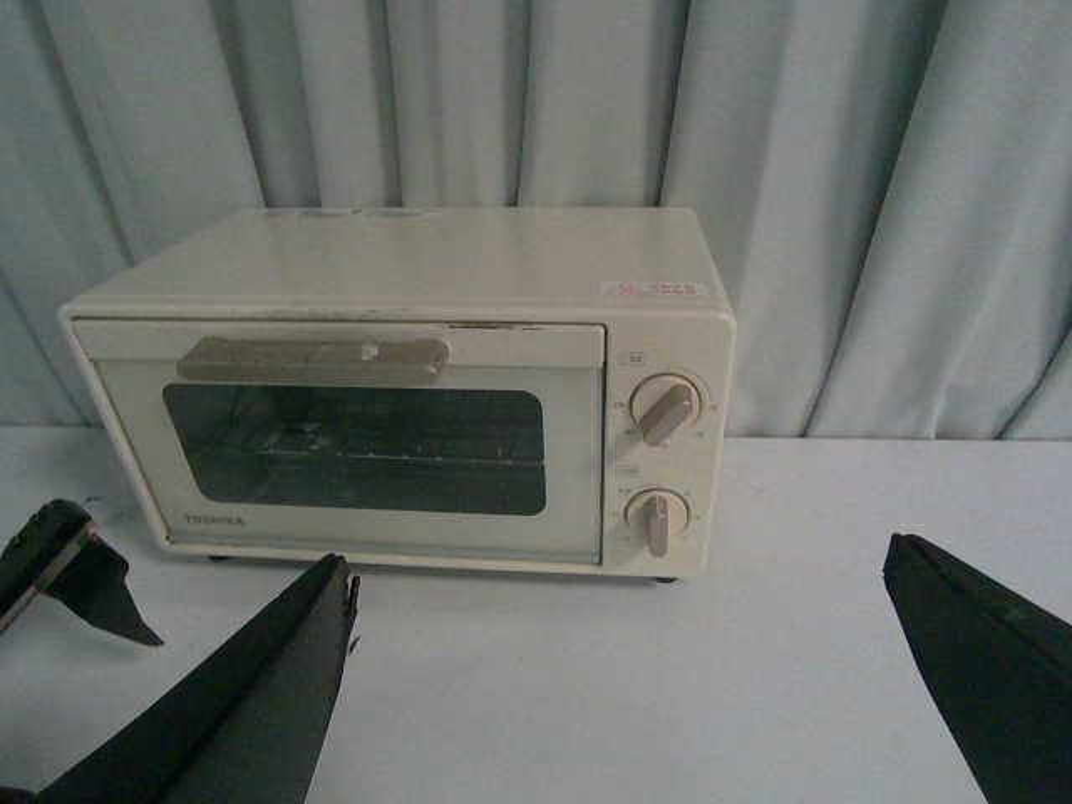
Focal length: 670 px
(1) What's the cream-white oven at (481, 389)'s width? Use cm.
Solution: 25.4
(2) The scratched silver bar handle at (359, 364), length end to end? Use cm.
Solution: 13.7
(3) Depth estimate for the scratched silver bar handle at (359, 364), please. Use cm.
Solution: 32.6
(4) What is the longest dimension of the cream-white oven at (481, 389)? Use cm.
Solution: 35.6
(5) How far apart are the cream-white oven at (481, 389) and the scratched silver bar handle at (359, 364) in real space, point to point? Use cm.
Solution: 6.7
